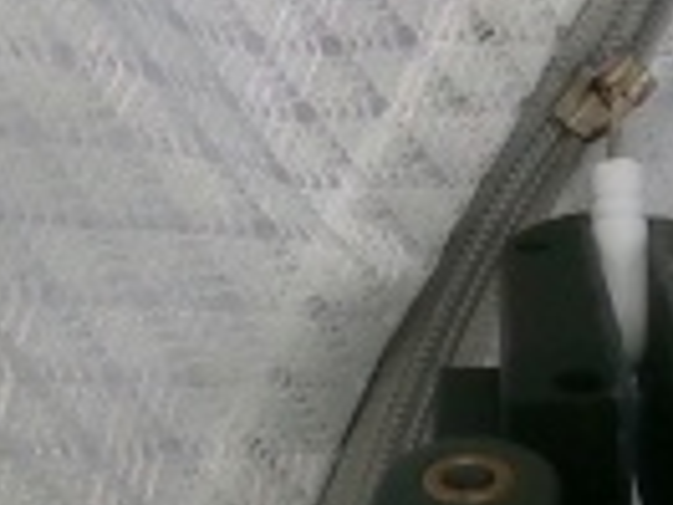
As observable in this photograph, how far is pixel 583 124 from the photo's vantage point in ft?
0.432

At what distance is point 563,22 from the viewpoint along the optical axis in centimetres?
13.7

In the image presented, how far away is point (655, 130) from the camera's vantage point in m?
0.141

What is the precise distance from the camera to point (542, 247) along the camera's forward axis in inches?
4.13

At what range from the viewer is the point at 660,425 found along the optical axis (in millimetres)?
89

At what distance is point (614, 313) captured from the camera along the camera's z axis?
3.64 inches
